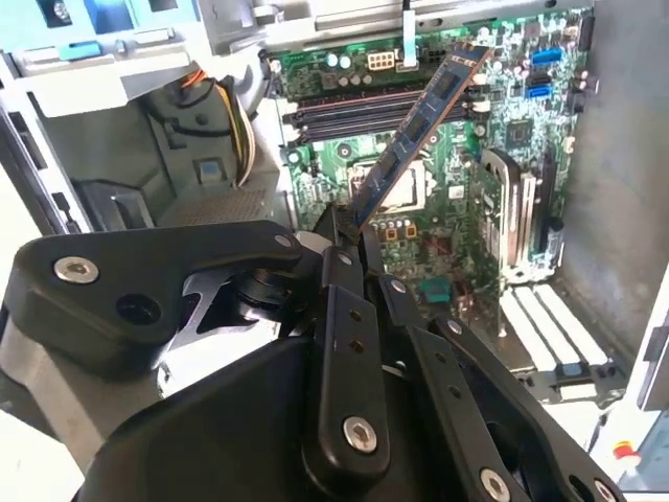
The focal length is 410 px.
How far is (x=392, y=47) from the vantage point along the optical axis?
0.310m

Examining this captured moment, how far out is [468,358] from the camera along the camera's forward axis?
10.3 cm

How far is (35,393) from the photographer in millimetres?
66

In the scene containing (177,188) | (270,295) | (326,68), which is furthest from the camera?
(177,188)

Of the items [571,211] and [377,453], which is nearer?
[377,453]

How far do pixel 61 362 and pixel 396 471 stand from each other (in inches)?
2.20

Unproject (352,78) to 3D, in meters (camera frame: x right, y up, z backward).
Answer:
(0.015, 0.129, -0.311)

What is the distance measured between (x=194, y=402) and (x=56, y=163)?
0.615 feet

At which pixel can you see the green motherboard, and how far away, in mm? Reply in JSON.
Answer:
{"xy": [460, 178], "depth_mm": 366}

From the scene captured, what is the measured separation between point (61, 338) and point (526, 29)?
0.354m

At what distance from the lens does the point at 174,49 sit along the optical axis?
0.583 ft

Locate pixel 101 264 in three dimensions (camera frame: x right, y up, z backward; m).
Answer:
(-0.041, -0.002, -0.072)

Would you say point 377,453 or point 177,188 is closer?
point 377,453

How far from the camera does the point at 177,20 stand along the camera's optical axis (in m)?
0.166

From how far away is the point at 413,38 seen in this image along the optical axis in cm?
29.3

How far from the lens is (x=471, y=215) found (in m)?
0.375

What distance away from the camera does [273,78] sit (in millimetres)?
319

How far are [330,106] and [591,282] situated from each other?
0.894 ft
